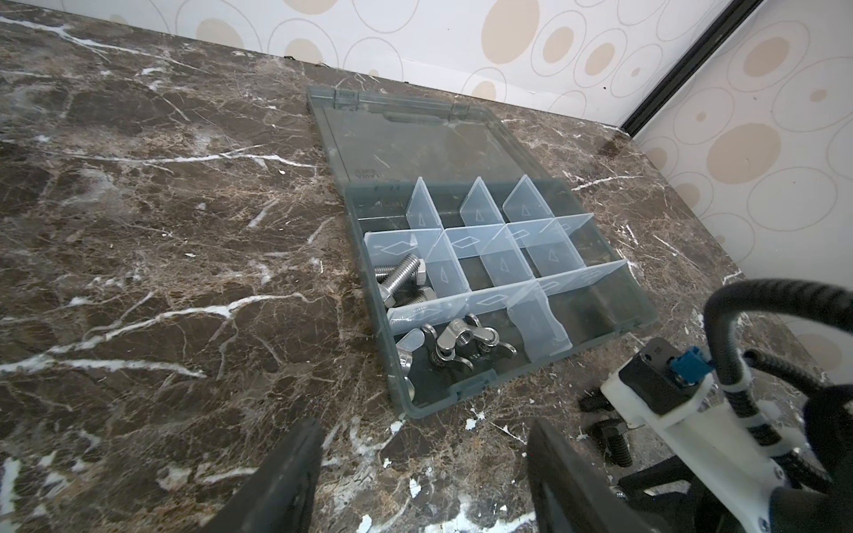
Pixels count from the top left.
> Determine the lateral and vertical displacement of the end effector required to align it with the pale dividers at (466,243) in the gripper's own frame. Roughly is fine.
46 millimeters to the right and 33 millimeters down
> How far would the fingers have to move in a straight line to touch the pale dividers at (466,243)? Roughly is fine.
231 millimeters
